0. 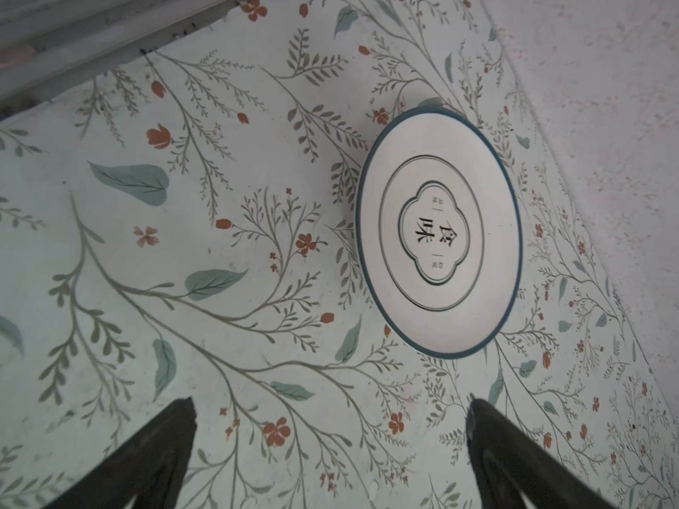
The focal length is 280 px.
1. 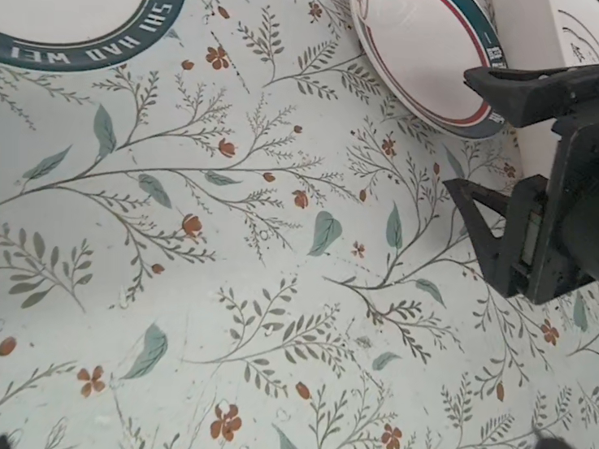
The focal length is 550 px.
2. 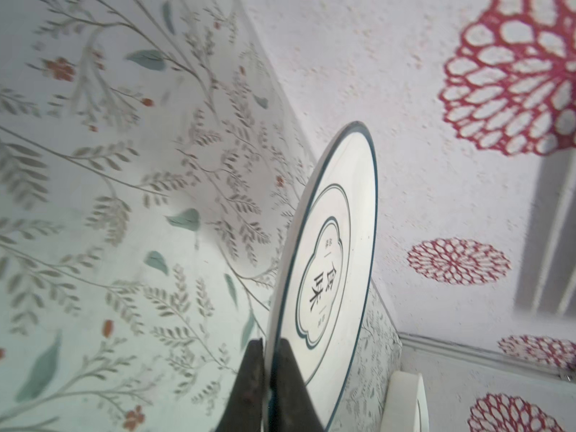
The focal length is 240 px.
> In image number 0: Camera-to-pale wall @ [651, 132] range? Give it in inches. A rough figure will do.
Roughly 12 inches from the viewpoint.
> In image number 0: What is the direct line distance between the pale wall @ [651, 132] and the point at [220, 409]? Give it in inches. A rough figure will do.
The distance is about 18 inches.
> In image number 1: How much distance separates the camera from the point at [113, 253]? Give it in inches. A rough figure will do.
I'd say 10 inches.
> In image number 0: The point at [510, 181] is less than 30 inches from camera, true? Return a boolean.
True
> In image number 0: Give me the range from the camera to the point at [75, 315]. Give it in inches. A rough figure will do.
Somewhere near 5 inches.
